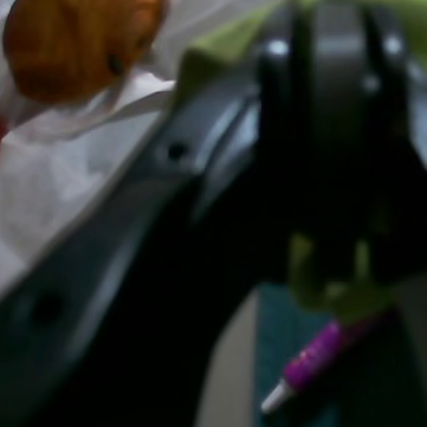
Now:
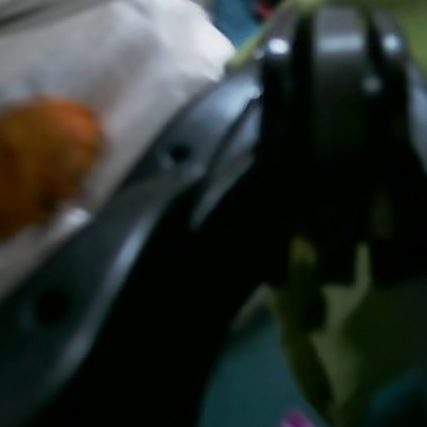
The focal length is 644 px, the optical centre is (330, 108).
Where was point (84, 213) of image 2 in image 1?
[153, 75]
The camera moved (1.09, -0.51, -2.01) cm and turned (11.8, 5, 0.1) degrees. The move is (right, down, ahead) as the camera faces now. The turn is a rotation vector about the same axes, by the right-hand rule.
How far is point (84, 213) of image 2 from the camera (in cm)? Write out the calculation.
Match in image 1: (153, 75)
Lens distortion: small
Without the rotation = (153, 75) rotated by (-11.8, -5, -0.1) degrees = (88, 210)
Parallax in x = 88 - 84 = 4 px, too small to triangulate
Depth by eye ~ 41.2 cm
